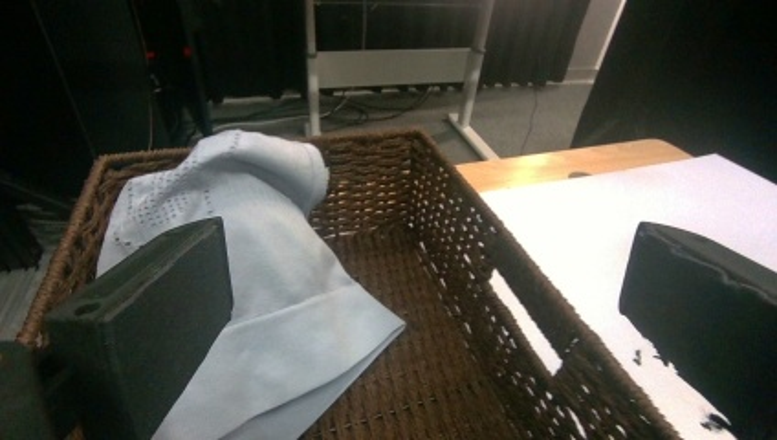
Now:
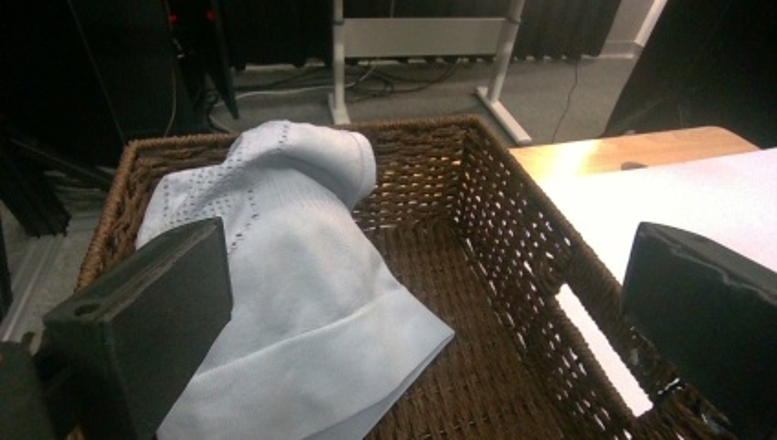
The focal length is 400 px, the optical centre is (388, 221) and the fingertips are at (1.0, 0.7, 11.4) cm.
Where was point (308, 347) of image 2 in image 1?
[261, 330]
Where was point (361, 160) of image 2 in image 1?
[312, 167]
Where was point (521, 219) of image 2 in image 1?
[459, 215]
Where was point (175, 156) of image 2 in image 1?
[142, 169]
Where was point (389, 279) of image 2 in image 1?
[343, 276]
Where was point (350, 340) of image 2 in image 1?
[301, 324]
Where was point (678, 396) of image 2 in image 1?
[577, 349]
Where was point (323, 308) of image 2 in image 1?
[275, 295]
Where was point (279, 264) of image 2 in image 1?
[233, 255]
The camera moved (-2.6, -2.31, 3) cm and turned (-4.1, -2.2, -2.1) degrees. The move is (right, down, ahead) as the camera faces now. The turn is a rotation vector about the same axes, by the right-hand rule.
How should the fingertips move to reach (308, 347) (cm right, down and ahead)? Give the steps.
Match in image 1: (261, 330)
Lens distortion: small
Without the rotation = (261, 330) rotated by (4.1, 2.2, 2.1) degrees = (276, 294)
Parallax in y = 294 - 347 = -53 px
Pixels from centre = 294 - 221 = 73 px
Depth = (focal length * move down - pixels from centre * move ahead) / parallax = (400 * (-2.31) - 73 * 3) / (-53) = (-924 - 219) / (-53) = -1143 / (-53) = 21.6 cm
Right of the camera = (x - centre x) * depth / focal length = (308 - 388) * 21.6 / 400 = -4.3 cm
Down from the camera = (y - centre y) * depth / focal length = (347 - 221) * 21.6 / 400 = 6.8 cm
From the fingertips = (right, down, depth) - fingertips = (-4.3, 6.8, 21.6) - (1.0, 0.7, 11.4) = (-5.3, 6.1, 10.2) cm
Between the fingers? no
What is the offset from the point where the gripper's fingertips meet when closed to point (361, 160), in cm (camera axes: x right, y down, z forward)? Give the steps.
Match in image 1: (312, 167)
Lens distortion: small
Without the rotation = (312, 167) rotated by (4.1, 2.2, 2.1) degrees = (330, 135)
Parallax in x = 330 - 361 = -31 px
Pixels from centre = 330 - 388 = -58 px
Depth = (focal length * move right - pixels from centre * move ahead) / parallax = (400 * (-2.6) - (-58) * 3) / (-31) = (-1040 - (-174)) / (-31) = -866 / (-31) = 27.9 cm
Right of the camera = (x - centre x) * depth / focal length = (361 - 388) * 27.9 / 400 = -1.9 cm
Down from the camera = (y - centre y) * depth / focal length = (160 - 221) * 27.9 / 400 = -4.3 cm
From the fingertips = (right, down, depth) - fingertips = (-1.9, -4.3, 27.9) - (1.0, 0.7, 11.4) = (-2.9, -5.0, 16.5) cm
Between the fingers? no
